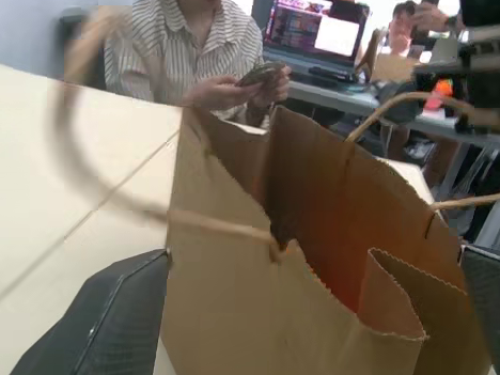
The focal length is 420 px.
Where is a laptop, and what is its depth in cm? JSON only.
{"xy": [313, 34], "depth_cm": 138.4}
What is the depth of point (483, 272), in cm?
9.3
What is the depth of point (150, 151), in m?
0.610
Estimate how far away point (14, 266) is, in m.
0.354
